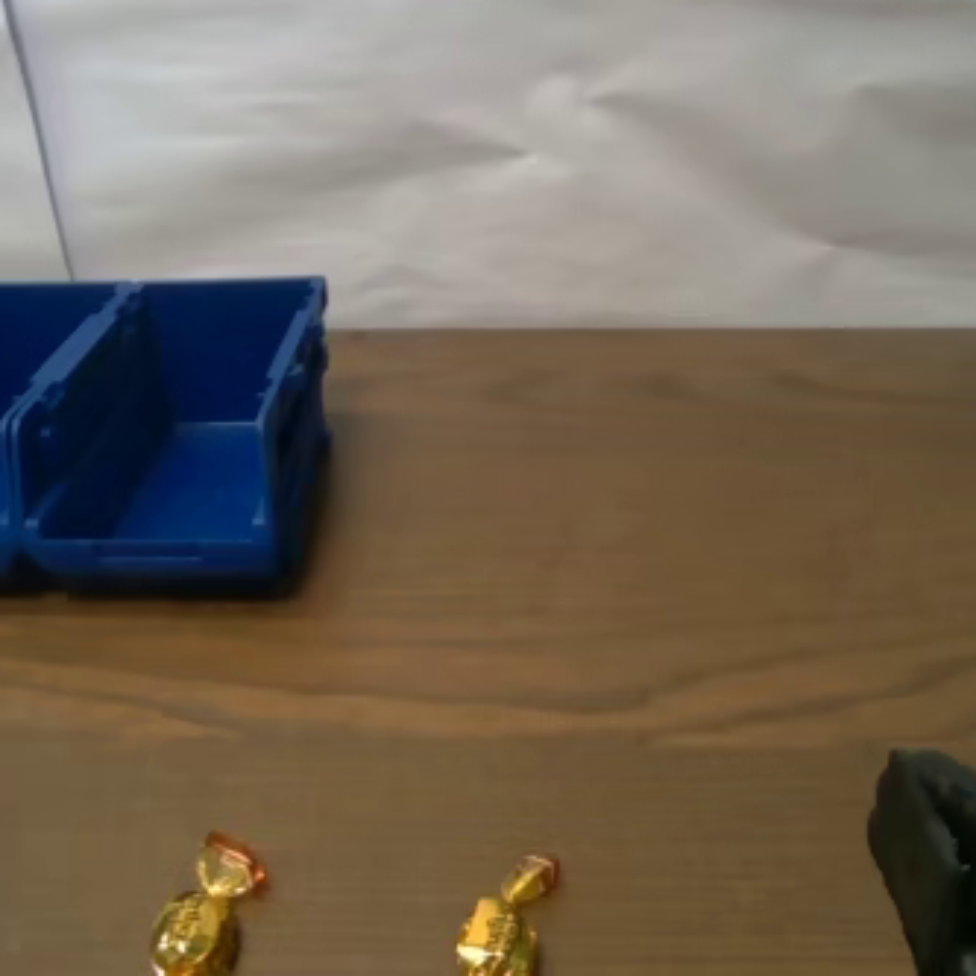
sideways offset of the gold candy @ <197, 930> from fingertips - Left by 2.6 in
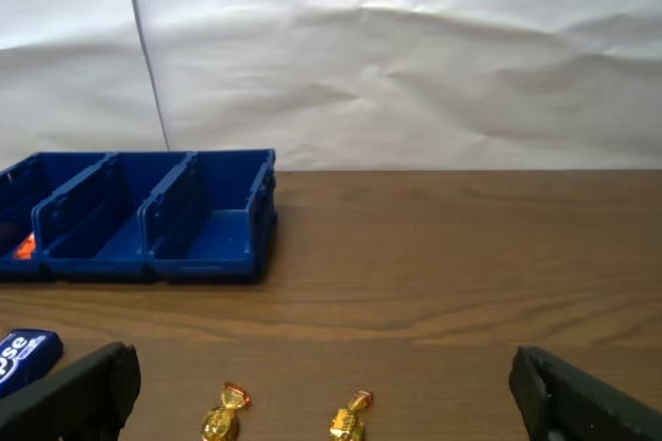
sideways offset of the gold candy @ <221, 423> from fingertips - Left by 2.8 in
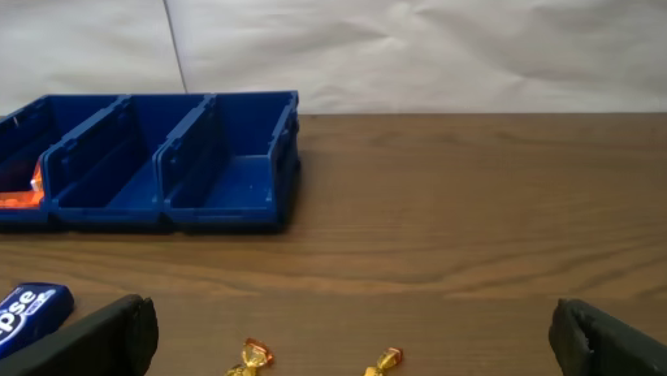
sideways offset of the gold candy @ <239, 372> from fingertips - Left by 2.9 in
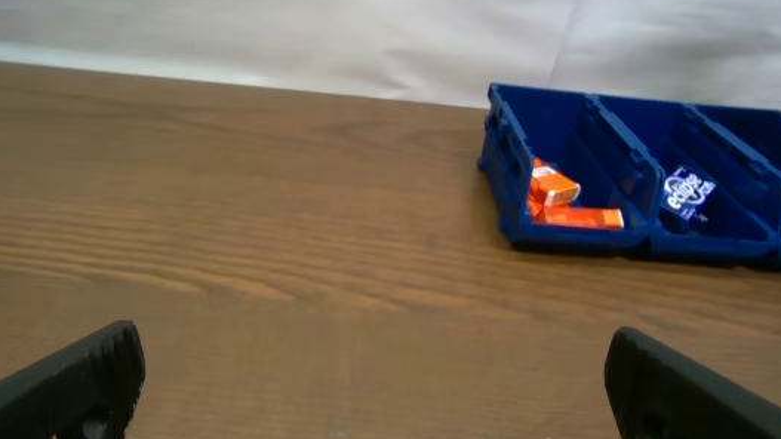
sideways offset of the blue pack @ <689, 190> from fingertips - Right by 9.7 in
